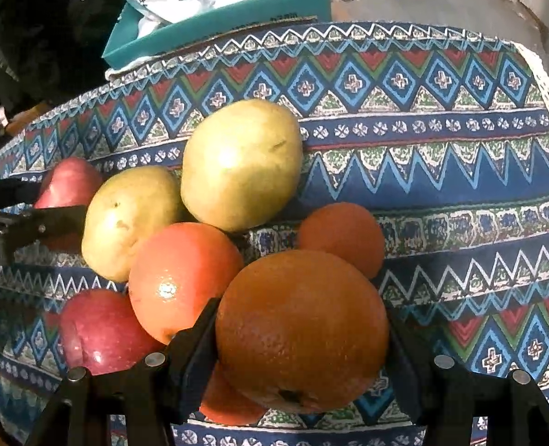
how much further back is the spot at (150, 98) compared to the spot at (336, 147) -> 3.6 cm
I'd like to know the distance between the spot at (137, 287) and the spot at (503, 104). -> 27.8 cm
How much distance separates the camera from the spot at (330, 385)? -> 7.0 cm
